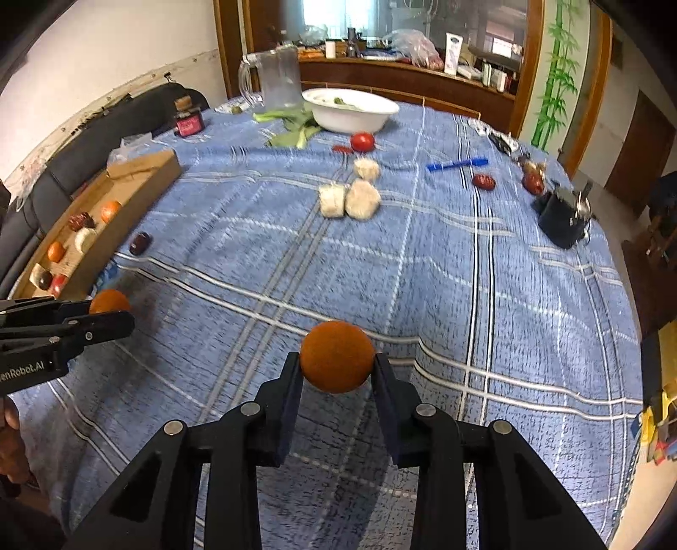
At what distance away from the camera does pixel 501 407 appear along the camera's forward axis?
0.13 meters

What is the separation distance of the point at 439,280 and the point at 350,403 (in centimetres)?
11.4

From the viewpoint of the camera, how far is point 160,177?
264 millimetres

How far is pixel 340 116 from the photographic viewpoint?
1.009ft

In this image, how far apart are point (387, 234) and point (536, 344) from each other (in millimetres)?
155

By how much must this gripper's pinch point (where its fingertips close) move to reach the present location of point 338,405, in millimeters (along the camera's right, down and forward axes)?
(1, 28, 9)

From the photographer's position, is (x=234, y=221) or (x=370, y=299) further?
(x=234, y=221)

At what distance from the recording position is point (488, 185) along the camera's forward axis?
0.856 feet

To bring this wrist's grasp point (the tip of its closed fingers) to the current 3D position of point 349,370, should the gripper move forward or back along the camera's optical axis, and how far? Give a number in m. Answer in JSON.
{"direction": "back", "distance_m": 0.024}

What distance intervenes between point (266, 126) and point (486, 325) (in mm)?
447

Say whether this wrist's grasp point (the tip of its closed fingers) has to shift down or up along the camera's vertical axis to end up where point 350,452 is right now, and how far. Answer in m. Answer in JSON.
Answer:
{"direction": "down", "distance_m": 0.051}

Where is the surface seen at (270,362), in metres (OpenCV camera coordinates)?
(-0.040, 0.044, 0.155)

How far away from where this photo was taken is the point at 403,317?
0.562 ft

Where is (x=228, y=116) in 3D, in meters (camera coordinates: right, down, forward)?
(-0.243, -0.402, 0.460)

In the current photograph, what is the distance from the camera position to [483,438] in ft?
0.21

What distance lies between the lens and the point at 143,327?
165mm

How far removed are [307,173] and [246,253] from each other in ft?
0.44

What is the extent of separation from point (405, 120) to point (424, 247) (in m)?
0.35

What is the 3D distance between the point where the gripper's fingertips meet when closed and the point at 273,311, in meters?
0.07

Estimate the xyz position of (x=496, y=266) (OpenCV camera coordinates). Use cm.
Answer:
(14.4, -2.2, 19.8)

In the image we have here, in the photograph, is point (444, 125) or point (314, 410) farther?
point (444, 125)

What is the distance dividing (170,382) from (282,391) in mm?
111

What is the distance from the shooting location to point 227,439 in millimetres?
61

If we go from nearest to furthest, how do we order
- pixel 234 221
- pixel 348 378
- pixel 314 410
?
pixel 348 378
pixel 314 410
pixel 234 221

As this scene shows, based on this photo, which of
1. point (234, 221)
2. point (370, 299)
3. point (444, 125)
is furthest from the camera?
point (444, 125)

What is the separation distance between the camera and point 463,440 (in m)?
0.06

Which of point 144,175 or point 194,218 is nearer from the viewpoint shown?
point 194,218
